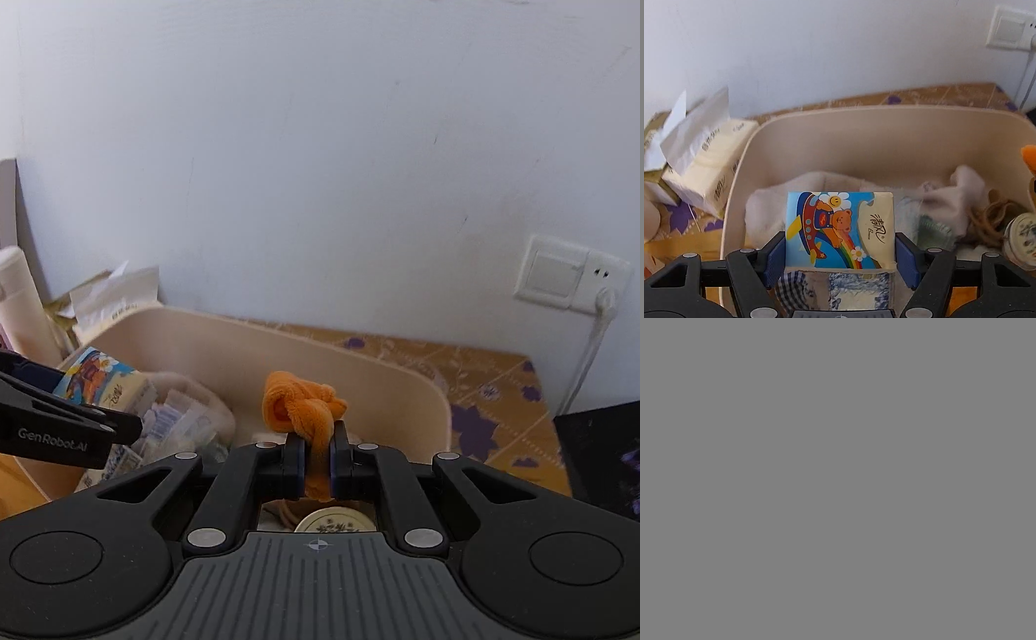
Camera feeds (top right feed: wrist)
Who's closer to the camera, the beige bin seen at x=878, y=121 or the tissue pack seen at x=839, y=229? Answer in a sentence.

Looking at the beige bin seen at x=878, y=121 and the tissue pack seen at x=839, y=229, the camera sits closer to the tissue pack.

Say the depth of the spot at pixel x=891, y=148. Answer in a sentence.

The spot at pixel x=891, y=148 appears at a camera distance of 29.1 centimeters.

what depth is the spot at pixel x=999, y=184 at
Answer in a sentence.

Relative to the camera, the spot at pixel x=999, y=184 sits at a depth of 28.1 centimeters.

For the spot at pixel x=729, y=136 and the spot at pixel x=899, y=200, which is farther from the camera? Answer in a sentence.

Of the spot at pixel x=729, y=136 and the spot at pixel x=899, y=200, the camera is farther from the spot at pixel x=729, y=136.

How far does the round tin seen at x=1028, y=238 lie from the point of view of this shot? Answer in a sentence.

In camera coordinates, the round tin seen at x=1028, y=238 has a depth of 18.6 centimeters.

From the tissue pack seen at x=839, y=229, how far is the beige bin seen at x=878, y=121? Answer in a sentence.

A string stretched from the tissue pack seen at x=839, y=229 to the beige bin seen at x=878, y=121 would measure 16.7 centimeters.

